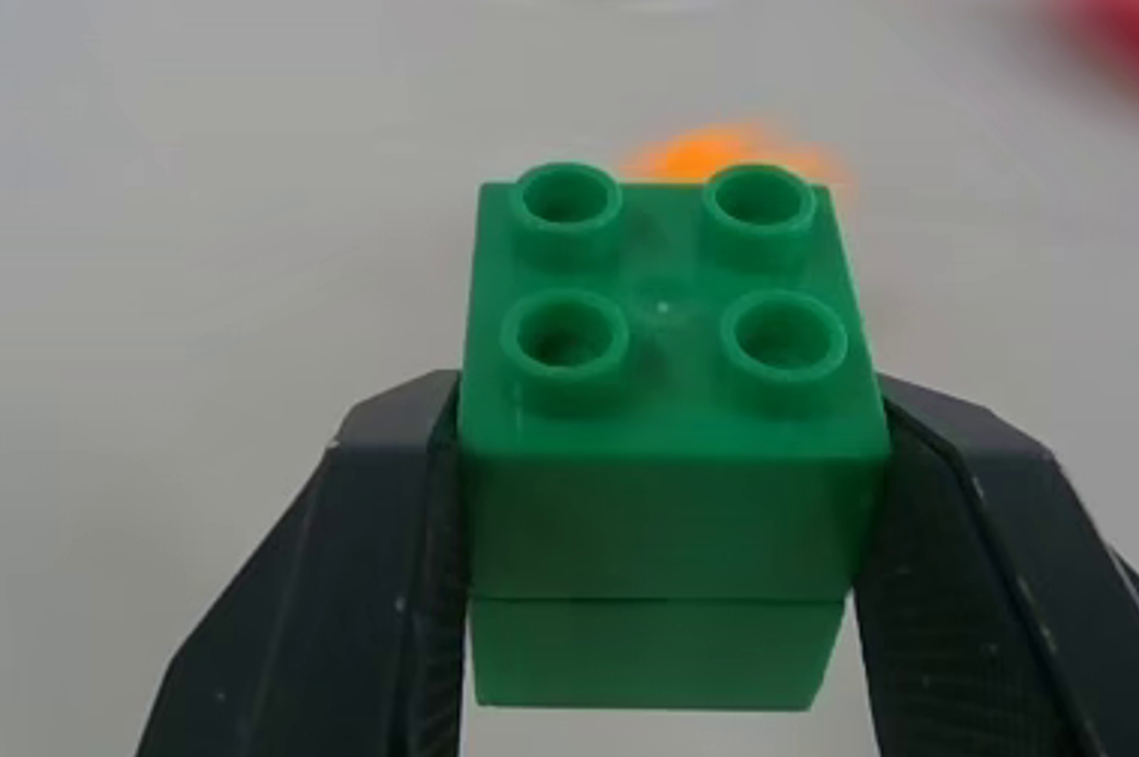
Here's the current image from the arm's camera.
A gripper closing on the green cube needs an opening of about 3.0cm.
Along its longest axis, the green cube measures 4.6cm.
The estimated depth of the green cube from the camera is 8.4cm.
